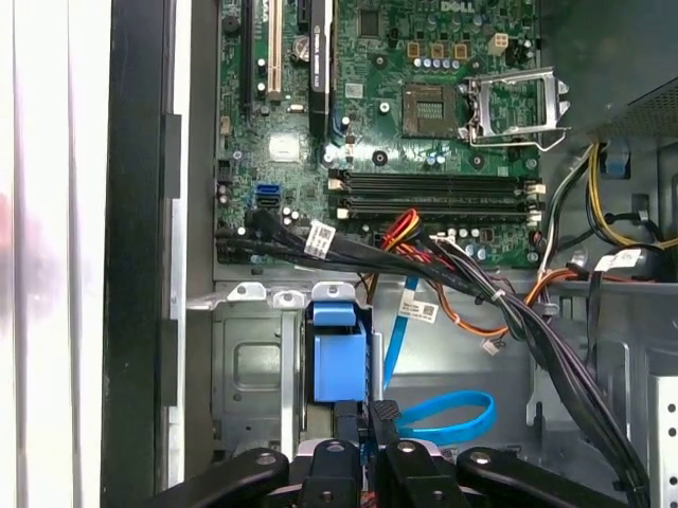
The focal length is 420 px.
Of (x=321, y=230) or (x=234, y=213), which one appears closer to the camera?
(x=321, y=230)

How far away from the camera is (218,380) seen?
0.31m

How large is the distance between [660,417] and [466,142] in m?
0.22

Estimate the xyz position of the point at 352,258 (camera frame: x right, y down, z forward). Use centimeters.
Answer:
(0.9, 0.0, 24.1)

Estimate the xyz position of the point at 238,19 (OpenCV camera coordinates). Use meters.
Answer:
(-0.072, -0.177, 0.308)

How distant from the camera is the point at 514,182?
0.31 m

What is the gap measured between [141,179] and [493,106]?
27.2 centimetres

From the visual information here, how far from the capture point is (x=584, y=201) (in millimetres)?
332

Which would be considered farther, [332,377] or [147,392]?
[332,377]

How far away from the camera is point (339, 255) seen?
0.785ft

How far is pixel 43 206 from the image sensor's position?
31.5cm

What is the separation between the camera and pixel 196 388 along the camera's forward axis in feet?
0.85

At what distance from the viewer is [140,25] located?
150 millimetres

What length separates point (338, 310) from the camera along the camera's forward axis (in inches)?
6.44

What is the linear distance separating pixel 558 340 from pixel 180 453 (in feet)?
0.68

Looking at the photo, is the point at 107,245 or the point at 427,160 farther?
the point at 427,160

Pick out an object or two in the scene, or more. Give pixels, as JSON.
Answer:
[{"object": "looped blue data cable", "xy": [450, 418]}]

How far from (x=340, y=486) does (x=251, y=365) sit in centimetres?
23.6
